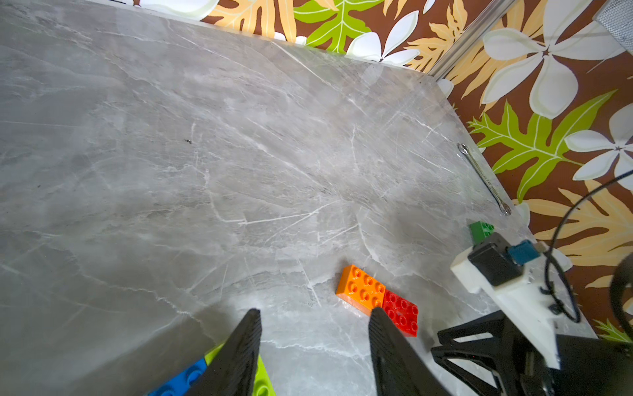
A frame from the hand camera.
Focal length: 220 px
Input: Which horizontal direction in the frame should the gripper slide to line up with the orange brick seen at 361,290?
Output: right
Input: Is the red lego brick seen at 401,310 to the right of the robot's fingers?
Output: yes
